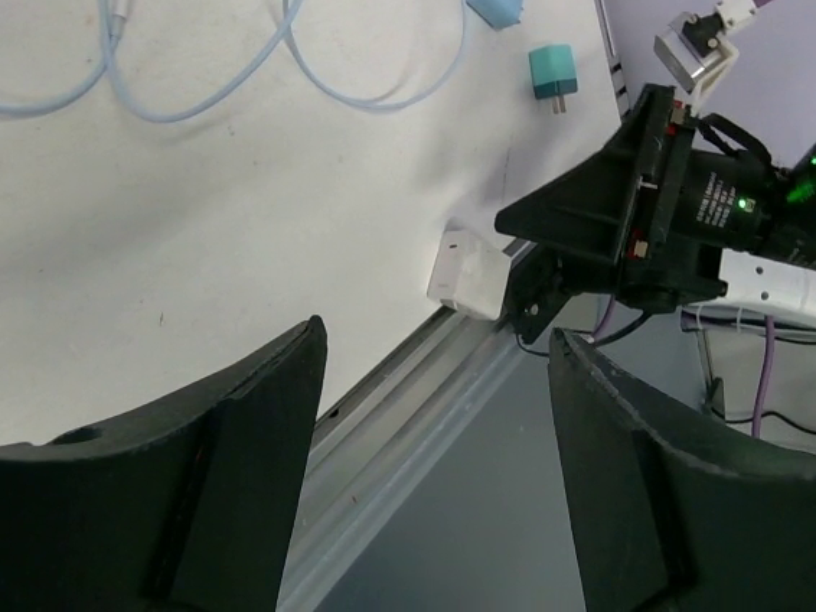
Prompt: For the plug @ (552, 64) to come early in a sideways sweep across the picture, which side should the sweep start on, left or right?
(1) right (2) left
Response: 1

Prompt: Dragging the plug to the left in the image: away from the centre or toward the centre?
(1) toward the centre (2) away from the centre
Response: 1

